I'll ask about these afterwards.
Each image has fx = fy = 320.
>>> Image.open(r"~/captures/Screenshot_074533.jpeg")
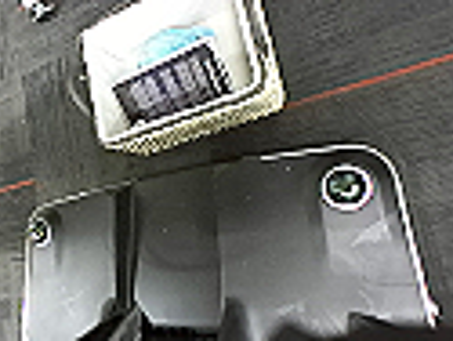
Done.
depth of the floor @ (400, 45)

64.1 cm

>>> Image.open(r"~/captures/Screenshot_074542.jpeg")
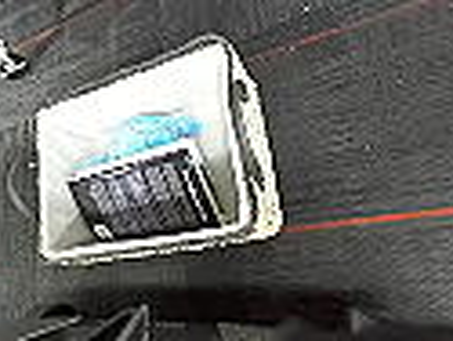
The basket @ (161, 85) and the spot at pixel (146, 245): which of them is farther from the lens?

The basket @ (161, 85)

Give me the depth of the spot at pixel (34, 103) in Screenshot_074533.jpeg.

98.9 cm

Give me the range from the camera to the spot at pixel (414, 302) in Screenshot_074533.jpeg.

35.6 cm

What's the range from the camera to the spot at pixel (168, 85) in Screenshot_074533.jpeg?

67.6 cm

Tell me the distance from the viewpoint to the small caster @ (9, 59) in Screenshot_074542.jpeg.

79.6 cm

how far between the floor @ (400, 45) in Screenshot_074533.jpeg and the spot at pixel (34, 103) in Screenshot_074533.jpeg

102.7 cm

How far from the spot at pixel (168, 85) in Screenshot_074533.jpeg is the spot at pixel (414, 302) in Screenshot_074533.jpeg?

55.7 cm

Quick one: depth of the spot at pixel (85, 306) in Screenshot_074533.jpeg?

51.2 cm

